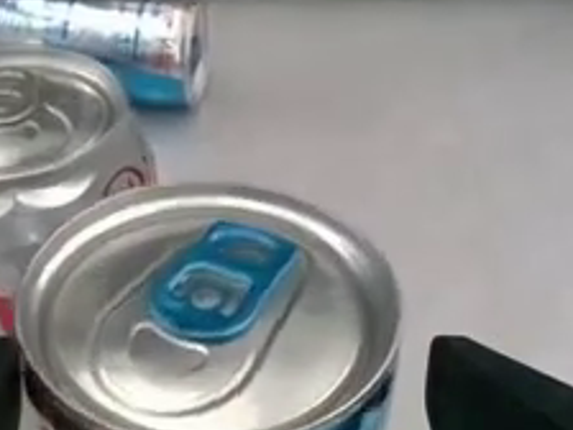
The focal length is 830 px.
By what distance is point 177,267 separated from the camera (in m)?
0.111

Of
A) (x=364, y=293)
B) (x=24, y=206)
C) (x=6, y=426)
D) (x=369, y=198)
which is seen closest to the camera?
(x=6, y=426)

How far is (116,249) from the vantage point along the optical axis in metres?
0.113

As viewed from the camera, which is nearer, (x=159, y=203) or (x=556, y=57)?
(x=159, y=203)

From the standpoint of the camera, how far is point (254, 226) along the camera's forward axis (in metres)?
0.118

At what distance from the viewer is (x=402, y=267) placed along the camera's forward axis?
328mm

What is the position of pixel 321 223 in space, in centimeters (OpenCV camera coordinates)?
(0.4, 0.1, 12.0)

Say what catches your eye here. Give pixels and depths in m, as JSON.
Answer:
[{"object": "upright blue-and-silver can", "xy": [198, 408], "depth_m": 0.094}]

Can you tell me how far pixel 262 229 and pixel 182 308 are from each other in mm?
19

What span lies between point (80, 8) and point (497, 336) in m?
0.231

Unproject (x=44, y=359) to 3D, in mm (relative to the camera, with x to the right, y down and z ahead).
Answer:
(-30, 18, 98)

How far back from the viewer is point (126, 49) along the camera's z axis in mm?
375

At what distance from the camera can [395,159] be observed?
0.386m

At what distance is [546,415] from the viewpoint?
3.34 inches

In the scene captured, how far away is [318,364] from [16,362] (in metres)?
0.037

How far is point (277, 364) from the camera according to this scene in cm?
10.1

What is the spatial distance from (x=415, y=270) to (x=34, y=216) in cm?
20.0

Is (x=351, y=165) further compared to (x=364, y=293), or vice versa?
(x=351, y=165)
